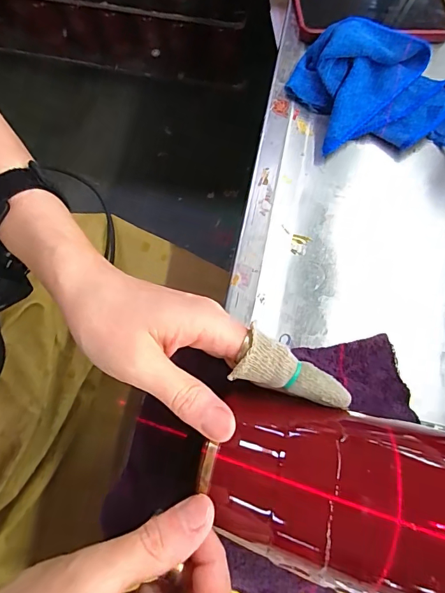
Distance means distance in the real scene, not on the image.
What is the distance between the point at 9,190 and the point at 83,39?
1034 mm

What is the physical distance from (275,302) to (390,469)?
0.500 ft

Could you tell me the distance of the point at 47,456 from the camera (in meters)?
0.40

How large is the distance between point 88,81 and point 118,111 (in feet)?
0.45

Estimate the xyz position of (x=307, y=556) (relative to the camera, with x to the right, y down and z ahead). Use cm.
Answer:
(4.1, 12.3, 20.8)

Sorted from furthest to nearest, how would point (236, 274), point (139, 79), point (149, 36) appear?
point (139, 79) → point (149, 36) → point (236, 274)

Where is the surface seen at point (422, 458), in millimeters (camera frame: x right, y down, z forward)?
(99, 78, 209)

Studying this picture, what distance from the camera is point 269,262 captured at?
339 mm

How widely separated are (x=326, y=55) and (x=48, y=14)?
39.13 inches

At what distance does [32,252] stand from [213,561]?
0.19 meters

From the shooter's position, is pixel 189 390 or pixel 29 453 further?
pixel 29 453

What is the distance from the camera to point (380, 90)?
36.5cm

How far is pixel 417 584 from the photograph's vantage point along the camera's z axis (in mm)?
196

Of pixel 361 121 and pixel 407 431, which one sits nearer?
pixel 407 431

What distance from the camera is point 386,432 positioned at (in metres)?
0.22

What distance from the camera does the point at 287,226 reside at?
350mm

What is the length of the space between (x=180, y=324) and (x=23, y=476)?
10.27 inches

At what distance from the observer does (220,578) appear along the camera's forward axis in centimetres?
19.4

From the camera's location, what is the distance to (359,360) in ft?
1.04

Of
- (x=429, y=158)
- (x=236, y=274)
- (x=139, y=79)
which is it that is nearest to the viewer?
(x=236, y=274)

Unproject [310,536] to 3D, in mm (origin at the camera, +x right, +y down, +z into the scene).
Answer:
(43, 115, 210)

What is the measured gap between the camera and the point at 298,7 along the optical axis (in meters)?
0.39
